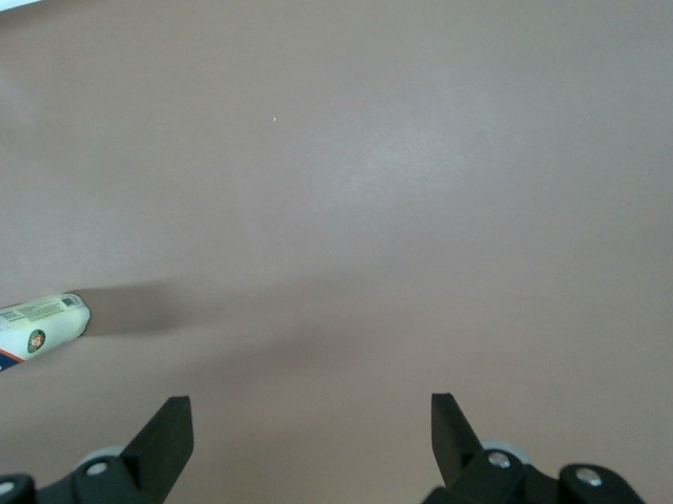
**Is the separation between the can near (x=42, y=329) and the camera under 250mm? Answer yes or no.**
no

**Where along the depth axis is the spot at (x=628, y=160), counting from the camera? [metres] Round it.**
approx. 0.59m

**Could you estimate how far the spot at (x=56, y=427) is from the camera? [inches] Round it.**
approx. 25in

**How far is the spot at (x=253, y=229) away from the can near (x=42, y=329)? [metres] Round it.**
approx. 0.29m

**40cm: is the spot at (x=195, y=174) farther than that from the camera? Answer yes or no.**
yes

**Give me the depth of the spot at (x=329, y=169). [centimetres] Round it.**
approx. 60cm

